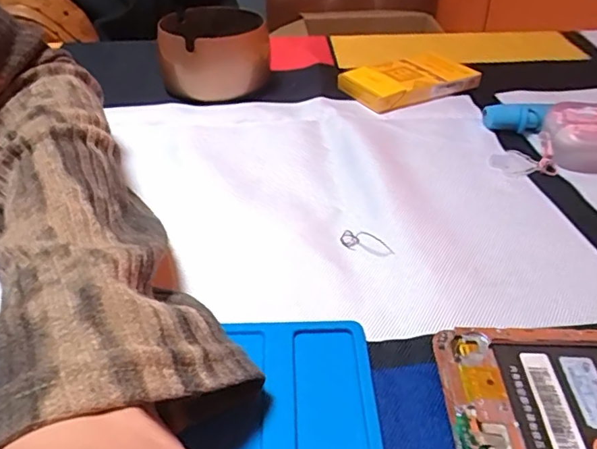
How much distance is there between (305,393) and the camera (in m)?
0.206

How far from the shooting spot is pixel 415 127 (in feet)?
1.279

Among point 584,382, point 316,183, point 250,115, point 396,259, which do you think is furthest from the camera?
point 250,115

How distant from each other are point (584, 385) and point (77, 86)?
0.929 feet

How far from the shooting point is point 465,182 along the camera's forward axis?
33.0cm

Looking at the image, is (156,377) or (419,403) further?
(419,403)

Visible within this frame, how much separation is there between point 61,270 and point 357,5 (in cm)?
121.0

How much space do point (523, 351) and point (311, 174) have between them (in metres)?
0.171

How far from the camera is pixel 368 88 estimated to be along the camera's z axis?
413 millimetres

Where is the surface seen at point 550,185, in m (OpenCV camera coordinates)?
(0.153, -0.024, 0.332)

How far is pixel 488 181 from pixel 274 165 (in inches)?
5.21

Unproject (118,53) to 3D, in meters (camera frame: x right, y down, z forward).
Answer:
(-0.170, -0.162, 0.514)

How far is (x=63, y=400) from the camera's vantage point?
14.3 centimetres

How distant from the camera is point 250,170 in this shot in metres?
0.341

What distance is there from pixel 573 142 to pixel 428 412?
8.58 inches

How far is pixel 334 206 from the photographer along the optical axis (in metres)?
0.311

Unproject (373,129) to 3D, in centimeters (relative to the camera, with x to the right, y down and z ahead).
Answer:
(5.2, -6.5, 37.6)

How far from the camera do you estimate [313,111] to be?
0.412 m

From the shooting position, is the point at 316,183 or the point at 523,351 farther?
the point at 316,183

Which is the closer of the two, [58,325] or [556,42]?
[58,325]

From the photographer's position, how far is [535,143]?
36.1cm

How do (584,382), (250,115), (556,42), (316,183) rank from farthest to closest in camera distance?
(556,42) > (250,115) > (316,183) > (584,382)

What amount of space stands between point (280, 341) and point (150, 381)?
8.0 centimetres
